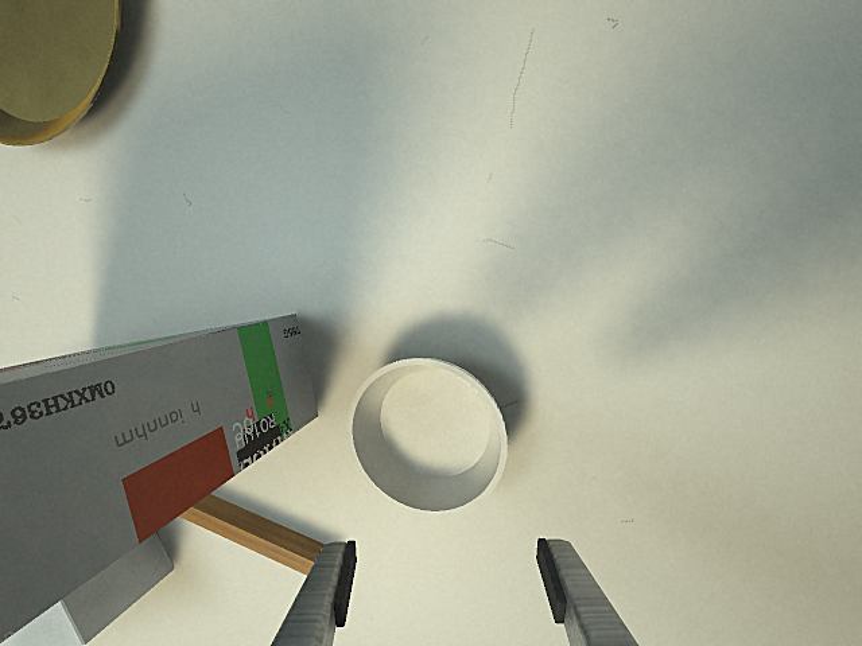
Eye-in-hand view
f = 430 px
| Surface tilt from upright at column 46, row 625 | 90 deg |
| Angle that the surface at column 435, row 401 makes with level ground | 0 deg |
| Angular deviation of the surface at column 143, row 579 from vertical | 0 deg |
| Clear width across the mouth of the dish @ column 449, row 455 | 6 centimeters |
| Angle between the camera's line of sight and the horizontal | 73 deg |
